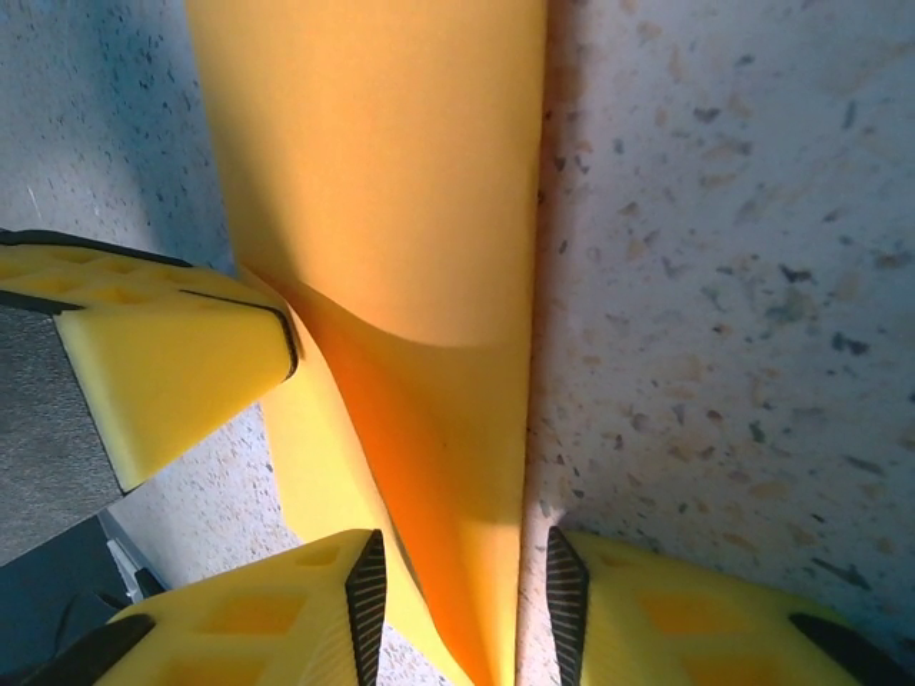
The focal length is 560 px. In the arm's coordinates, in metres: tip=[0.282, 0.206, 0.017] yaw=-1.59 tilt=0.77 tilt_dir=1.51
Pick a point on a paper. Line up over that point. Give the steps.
Paper: at (413, 216)
Where the gripper would land: (503, 528)
Offset right in the picture ≈ -0.018 m
Offset up in the picture ≈ 0.053 m
Picture right, in the arm's axes = (cos(yaw), sin(yaw)) = (cos(-1.59), sin(-1.59)) = (-0.019, -1.000)
Picture up, in the arm's axes = (-sin(yaw), cos(yaw)) = (1.000, -0.019)
Move = offset right × picture right + offset up × picture up = -0.018 × (-0.019, -1.000) + 0.053 × (1.000, -0.019) = (0.053, 0.017) m
Goal = tip + move = (0.282, 0.206) + (0.053, 0.017) = (0.335, 0.223) m
Length of the move = √(0.053² + 0.017²) = 0.056 m
Lined up before moving (within 0.02 m)? 0.056 ≥ 0.02, so no
